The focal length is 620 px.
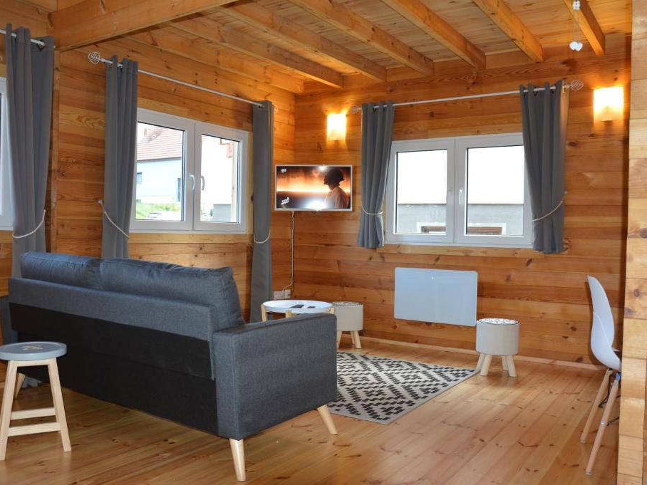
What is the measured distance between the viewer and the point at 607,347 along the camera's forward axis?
9.90 ft

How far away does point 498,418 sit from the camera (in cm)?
376

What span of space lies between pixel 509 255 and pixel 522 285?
0.94 feet

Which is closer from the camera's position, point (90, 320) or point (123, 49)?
point (90, 320)

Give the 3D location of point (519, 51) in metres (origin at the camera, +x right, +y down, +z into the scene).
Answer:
(1.75, -1.70, 5.53)

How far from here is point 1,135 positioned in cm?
429

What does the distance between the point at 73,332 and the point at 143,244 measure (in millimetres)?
1940

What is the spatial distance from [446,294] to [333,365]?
103 inches

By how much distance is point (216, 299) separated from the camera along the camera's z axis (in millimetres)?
2784

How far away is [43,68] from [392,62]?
3.17 m

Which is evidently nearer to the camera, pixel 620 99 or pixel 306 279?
pixel 620 99

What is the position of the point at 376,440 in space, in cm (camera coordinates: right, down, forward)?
(28, 106, 332)

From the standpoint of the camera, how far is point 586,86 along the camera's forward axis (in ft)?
17.1

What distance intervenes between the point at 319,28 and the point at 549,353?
3.39 meters

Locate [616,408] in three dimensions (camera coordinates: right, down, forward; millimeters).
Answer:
(1856, 1051, 3922)

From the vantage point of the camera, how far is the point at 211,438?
3297 millimetres

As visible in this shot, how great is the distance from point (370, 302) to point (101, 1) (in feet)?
12.0

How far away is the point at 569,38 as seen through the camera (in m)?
5.11

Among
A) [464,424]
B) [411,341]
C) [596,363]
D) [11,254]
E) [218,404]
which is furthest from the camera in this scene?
[411,341]

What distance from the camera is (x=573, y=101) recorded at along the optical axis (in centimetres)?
525

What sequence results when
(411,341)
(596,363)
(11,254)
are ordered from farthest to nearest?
1. (411,341)
2. (596,363)
3. (11,254)

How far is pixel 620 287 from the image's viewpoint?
505cm

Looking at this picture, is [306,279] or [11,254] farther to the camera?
[306,279]
